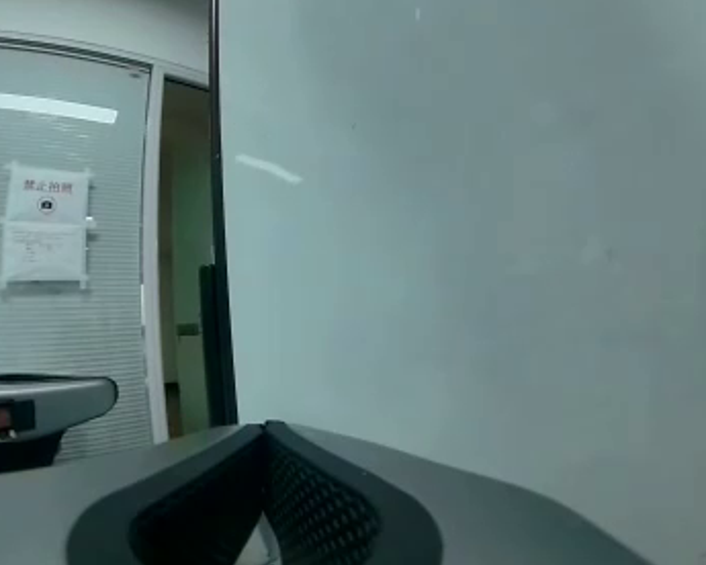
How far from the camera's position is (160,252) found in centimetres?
114.8

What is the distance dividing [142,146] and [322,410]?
142.7cm

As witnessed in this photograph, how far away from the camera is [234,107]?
27.8 cm

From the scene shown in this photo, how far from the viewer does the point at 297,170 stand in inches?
8.98

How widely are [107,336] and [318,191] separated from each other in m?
1.16

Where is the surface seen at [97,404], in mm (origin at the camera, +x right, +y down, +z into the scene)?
(-151, 77, 139)

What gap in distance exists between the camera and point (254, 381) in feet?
0.85

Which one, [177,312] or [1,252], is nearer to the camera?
[1,252]

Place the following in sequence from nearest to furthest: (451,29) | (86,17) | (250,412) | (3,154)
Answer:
(451,29) → (250,412) → (3,154) → (86,17)

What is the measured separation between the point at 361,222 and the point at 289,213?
6.7 centimetres

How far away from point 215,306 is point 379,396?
0.19m

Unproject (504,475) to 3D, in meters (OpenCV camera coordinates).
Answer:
(0.082, 0.097, 0.144)

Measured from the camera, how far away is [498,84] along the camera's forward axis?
145mm

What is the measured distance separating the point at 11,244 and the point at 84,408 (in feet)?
3.80

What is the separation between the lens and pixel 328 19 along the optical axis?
0.20 metres

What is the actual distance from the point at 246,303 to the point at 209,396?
0.364 ft

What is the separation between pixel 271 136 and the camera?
0.806ft

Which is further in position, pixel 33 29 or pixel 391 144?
pixel 33 29

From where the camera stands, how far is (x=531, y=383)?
141mm

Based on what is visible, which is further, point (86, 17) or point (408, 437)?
point (86, 17)

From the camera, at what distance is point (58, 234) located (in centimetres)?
79.6

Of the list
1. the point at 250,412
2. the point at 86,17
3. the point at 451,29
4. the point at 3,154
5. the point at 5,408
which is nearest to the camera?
the point at 5,408

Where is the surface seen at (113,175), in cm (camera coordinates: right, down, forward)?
(-95.8, -45.7, 98.3)
